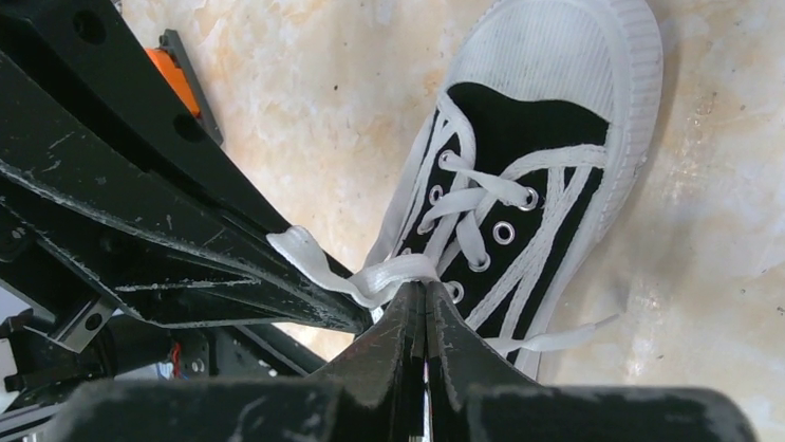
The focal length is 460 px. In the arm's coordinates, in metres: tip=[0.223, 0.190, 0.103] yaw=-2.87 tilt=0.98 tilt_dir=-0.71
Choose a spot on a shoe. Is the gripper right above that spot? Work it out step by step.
Shoe: at (524, 161)
Where the gripper would land: (479, 274)
Error right in the picture ≈ 0.014 m
Error up in the picture ≈ 0.043 m
Picture right, in the arm's axes = (cos(yaw), sin(yaw)) = (cos(-2.87), sin(-2.87)) = (-0.963, -0.268)
Picture up, in the arm's axes = (-sin(yaw), cos(yaw)) = (0.268, -0.963)
Move = error right × picture right + error up × picture up = 0.014 × (-0.963, -0.268) + 0.043 × (0.268, -0.963) = (-0.002, -0.045) m
New position = tip + move = (0.223, 0.190) + (-0.002, -0.045) = (0.221, 0.145) m
Length of the move = √((-0.002)² + (-0.045)²) = 0.045 m
Lined up (within 0.02 m)? 0.045 ≥ 0.02, so no
